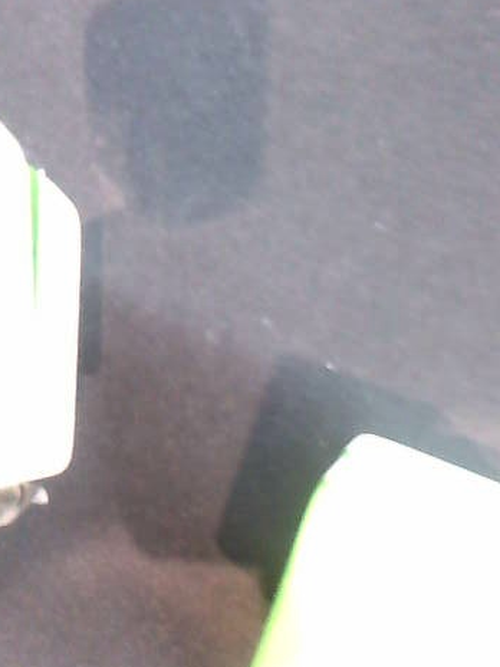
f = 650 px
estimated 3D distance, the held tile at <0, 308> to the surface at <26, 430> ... 2 centimetres
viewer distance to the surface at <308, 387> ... 13 centimetres
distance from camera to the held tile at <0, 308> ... 8 centimetres
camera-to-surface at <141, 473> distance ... 14 centimetres
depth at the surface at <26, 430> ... 9 centimetres
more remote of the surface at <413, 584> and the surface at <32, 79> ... the surface at <32, 79>
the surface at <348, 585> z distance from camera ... 8 centimetres
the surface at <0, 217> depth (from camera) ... 8 centimetres
